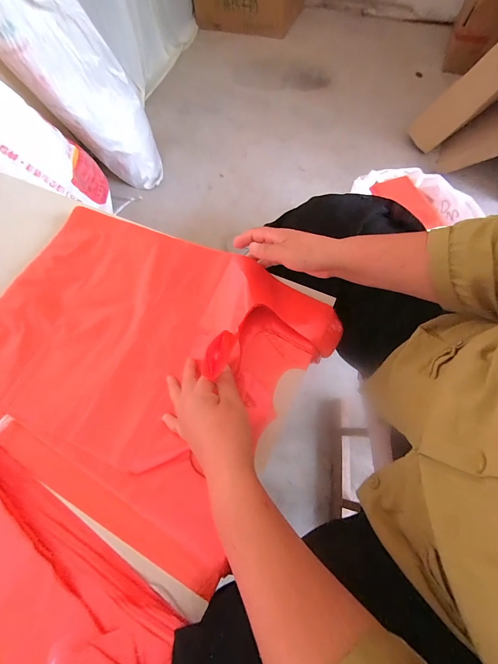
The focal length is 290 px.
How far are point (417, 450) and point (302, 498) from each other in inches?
20.08

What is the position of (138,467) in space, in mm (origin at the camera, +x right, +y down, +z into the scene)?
(-144, 169, 368)

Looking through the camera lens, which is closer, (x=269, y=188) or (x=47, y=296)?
(x=47, y=296)

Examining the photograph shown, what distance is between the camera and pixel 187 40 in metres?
1.445

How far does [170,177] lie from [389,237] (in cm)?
106.8

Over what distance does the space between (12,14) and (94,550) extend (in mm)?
1092

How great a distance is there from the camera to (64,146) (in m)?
0.805

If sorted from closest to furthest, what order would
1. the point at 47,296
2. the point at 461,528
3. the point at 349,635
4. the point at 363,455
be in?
the point at 349,635 → the point at 461,528 → the point at 47,296 → the point at 363,455

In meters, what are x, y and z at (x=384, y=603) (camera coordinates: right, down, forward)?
(0.156, 0.316, 0.365)

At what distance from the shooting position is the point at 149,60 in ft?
4.579

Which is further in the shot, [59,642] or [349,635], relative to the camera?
[59,642]

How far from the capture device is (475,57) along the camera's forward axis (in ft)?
4.259

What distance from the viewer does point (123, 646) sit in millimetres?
295

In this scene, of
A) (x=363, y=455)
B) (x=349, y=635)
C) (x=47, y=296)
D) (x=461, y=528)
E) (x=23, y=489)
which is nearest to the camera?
(x=349, y=635)

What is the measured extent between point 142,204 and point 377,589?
1.228 meters

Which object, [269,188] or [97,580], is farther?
[269,188]

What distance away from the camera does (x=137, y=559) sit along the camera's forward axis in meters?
0.335

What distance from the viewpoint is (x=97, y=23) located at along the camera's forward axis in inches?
45.88

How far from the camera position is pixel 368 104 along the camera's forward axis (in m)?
1.516

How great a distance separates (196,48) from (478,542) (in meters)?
1.948

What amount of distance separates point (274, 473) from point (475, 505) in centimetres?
57.7

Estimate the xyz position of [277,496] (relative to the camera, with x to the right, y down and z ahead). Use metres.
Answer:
(0.063, 0.392, 0.723)

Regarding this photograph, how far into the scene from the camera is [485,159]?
39.38 inches
